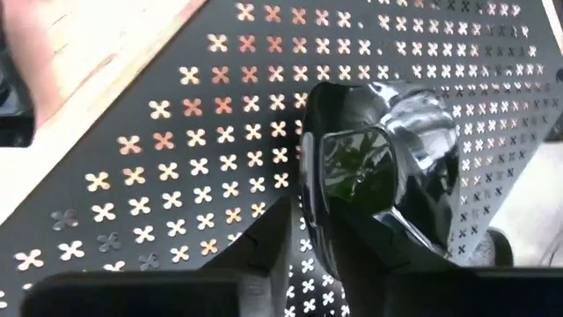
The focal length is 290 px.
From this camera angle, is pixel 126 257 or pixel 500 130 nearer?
pixel 126 257

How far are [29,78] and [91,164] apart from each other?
0.504ft

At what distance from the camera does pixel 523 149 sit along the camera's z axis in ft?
0.654

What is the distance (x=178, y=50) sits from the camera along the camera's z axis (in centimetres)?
9.9

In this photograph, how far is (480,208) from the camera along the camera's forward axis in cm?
19.0

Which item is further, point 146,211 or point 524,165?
point 524,165

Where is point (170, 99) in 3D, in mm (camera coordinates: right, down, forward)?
(-41, -21, 100)

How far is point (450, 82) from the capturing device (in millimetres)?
159

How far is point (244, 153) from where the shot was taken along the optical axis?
11.6cm

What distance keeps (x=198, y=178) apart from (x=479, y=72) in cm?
16.9

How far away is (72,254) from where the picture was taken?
0.096 meters

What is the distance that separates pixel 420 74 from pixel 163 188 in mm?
135

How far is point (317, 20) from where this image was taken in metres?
0.118

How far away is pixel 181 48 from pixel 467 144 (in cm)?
16.8

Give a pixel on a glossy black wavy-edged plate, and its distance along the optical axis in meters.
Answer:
(380, 163), 0.114 meters

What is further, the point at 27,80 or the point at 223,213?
the point at 27,80

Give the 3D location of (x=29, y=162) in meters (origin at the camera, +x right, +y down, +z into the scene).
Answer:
(-0.180, 0.002, 0.196)

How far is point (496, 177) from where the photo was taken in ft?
0.630
